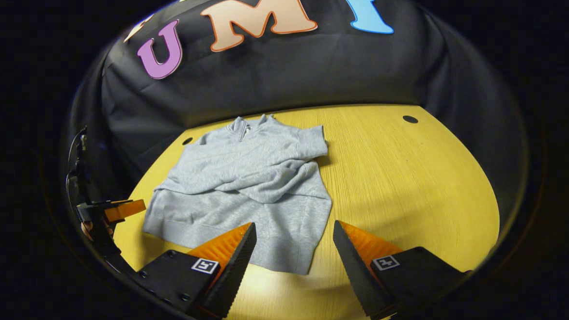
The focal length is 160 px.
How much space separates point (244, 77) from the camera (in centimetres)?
48.4

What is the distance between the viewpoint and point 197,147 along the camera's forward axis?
0.445 metres

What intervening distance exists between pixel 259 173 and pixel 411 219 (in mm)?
276

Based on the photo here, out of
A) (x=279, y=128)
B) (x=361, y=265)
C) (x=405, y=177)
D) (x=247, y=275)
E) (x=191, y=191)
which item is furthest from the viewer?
(x=279, y=128)

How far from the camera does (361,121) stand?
1.399ft

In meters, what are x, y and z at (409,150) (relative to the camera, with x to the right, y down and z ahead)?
(0.303, -0.028, 0.289)

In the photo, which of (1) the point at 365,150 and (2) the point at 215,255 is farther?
(1) the point at 365,150

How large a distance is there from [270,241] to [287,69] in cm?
54.8

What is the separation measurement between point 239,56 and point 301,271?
66.2 cm

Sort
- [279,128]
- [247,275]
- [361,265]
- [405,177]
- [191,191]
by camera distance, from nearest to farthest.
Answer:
1. [361,265]
2. [247,275]
3. [405,177]
4. [191,191]
5. [279,128]

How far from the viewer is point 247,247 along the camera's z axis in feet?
0.356

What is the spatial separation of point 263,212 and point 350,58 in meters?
0.561

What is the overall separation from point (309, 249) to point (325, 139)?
0.304 metres

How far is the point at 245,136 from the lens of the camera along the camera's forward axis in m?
0.462

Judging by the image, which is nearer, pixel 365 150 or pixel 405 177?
pixel 405 177

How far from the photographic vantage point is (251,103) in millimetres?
572

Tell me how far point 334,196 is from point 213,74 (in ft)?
2.005

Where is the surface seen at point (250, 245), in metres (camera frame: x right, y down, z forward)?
(-0.031, 0.086, 0.117)

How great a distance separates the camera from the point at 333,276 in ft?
0.483

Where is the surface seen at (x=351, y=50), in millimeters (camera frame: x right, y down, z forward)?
(210, -413, 353)

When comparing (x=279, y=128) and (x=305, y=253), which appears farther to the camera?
(x=279, y=128)

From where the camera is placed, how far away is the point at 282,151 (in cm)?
31.3

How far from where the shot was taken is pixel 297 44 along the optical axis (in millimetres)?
373
